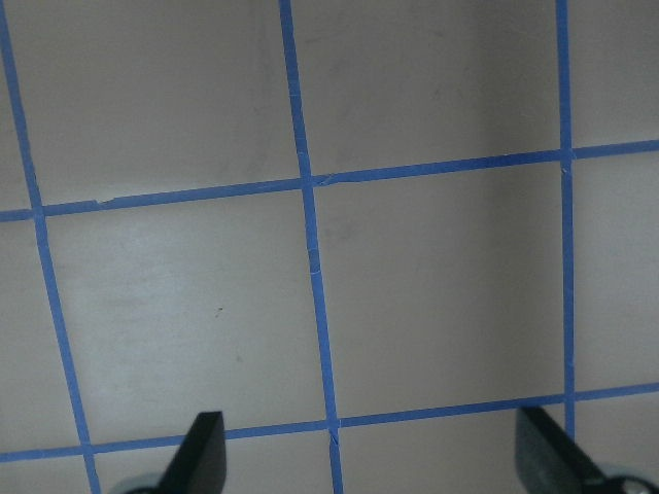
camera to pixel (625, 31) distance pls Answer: Roughly 423 mm.
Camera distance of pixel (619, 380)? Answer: Pixel (619, 380) sits about 480 mm away.
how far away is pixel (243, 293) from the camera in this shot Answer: Its depth is about 456 mm.
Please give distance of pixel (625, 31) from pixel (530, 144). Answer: They're about 127 mm apart.
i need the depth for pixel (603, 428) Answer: Pixel (603, 428) sits about 488 mm away.
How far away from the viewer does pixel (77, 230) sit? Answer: It's roughly 441 mm from the lens.
